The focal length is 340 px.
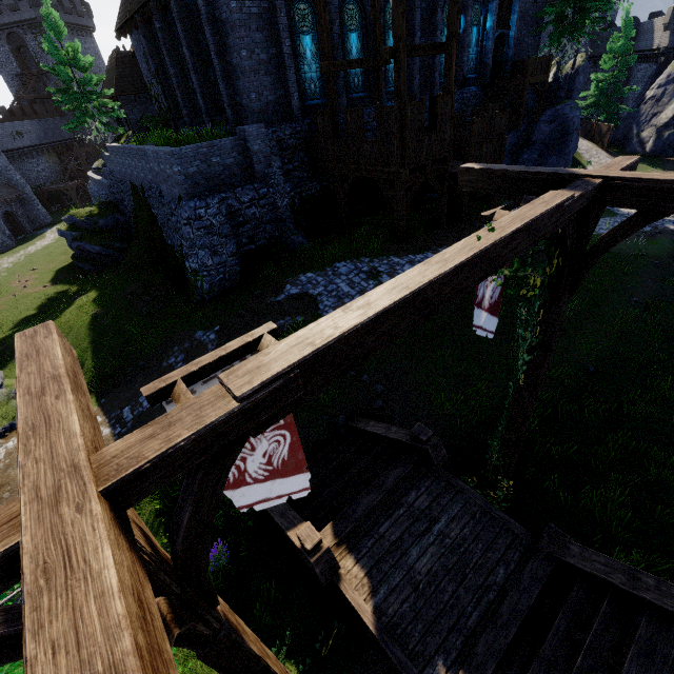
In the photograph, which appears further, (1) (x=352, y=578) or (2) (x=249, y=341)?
(1) (x=352, y=578)

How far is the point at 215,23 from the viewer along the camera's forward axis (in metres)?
14.8

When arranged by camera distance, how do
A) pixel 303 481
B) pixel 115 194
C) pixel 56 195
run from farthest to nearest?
pixel 56 195 → pixel 115 194 → pixel 303 481

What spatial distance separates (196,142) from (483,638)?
1832 centimetres

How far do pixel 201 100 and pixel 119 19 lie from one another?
10948mm

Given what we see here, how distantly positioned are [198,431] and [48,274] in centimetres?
3400

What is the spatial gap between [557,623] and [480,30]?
103 feet

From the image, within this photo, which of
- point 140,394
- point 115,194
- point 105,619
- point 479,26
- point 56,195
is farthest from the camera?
point 56,195

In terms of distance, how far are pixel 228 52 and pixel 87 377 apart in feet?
51.4

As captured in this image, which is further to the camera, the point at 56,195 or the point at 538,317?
the point at 56,195

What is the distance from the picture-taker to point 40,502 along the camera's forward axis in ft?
4.45

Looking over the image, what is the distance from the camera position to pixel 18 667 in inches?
109

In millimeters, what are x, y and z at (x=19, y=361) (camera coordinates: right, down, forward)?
(-2094, 163, 2223)

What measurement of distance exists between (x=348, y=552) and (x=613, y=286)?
16.2 m

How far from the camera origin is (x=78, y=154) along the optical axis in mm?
46188

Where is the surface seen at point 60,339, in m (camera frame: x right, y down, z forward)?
(-2.07, 0.02, 2.52)

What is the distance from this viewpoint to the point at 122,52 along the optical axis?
30219 mm

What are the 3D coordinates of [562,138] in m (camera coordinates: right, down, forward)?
(17.59, -15.45, 26.23)

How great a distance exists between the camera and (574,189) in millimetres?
3826

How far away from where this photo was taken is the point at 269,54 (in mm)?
15023

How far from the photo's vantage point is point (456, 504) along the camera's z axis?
21.1 ft

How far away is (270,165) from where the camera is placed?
15.9 metres

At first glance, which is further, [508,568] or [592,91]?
[592,91]
